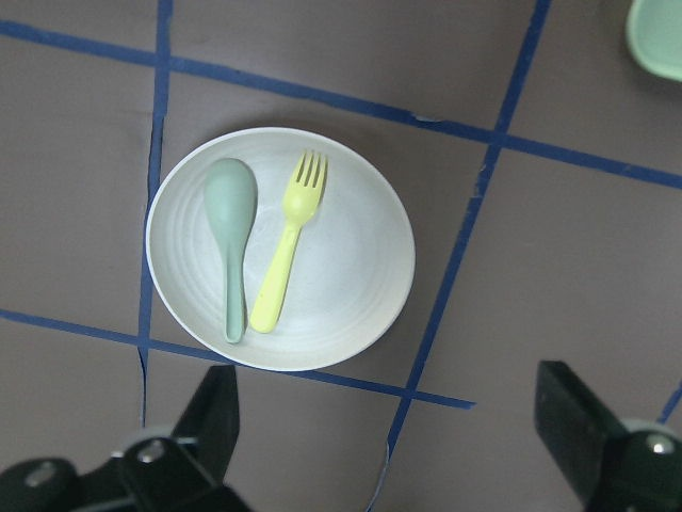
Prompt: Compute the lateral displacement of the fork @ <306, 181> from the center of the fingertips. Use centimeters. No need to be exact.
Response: 5 cm to the left

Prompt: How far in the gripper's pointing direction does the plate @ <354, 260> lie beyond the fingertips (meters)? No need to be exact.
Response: 0.25 m

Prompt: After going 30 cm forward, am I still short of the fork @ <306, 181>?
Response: nope

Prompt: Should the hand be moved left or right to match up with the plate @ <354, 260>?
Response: left

